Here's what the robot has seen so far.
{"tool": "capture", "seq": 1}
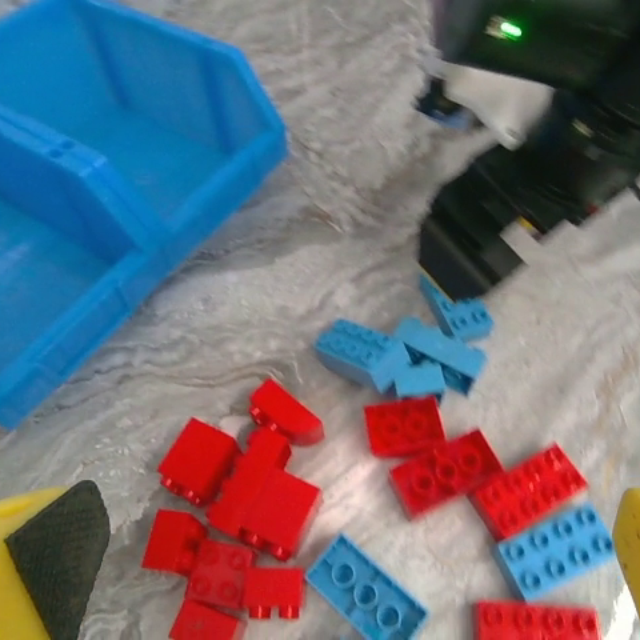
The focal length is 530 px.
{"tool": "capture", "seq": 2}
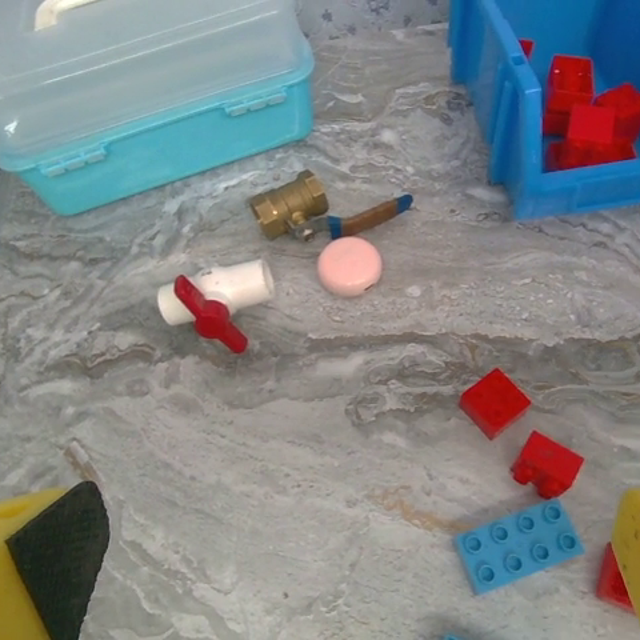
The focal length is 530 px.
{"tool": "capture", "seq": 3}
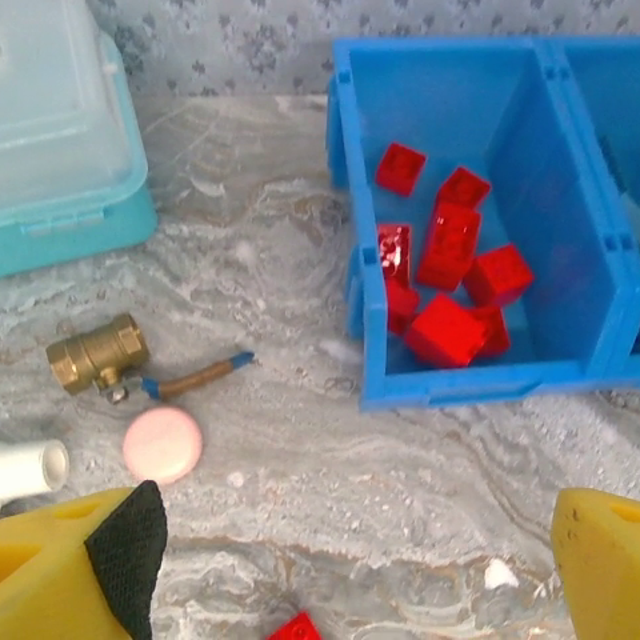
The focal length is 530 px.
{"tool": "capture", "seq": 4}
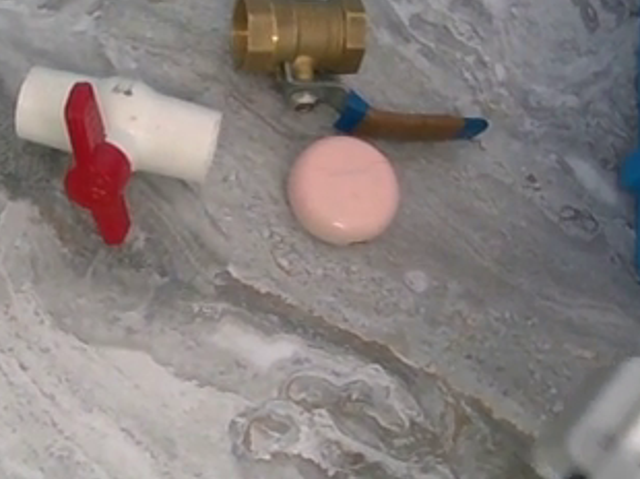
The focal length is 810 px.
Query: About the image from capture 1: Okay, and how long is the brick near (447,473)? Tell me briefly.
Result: Somewhere around 6.7 cm.
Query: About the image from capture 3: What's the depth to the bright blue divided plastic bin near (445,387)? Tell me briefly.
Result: That's 31.7 cm.
